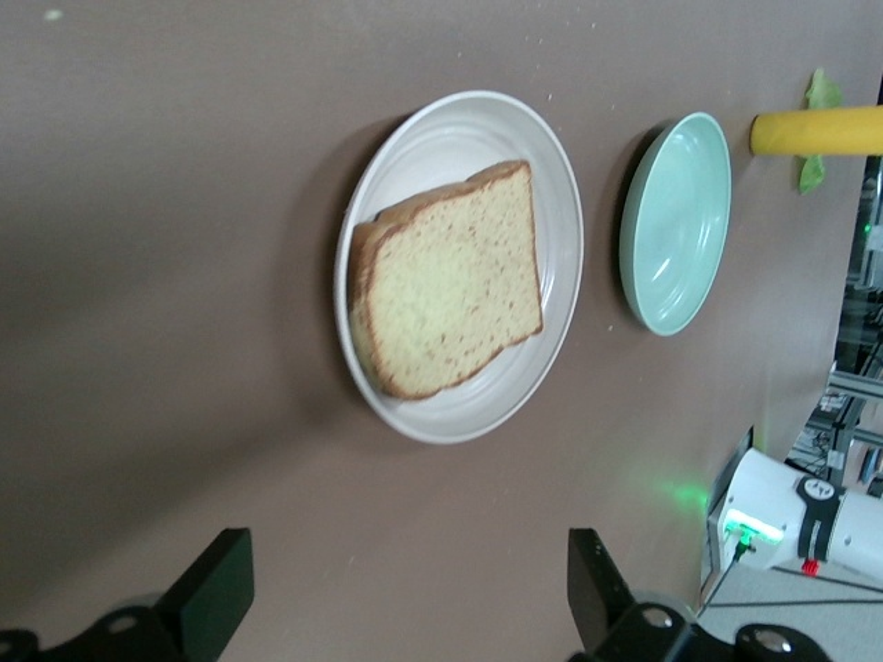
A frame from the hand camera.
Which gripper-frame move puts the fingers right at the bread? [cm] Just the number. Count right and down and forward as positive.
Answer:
+0.9, -8.8, +14.4
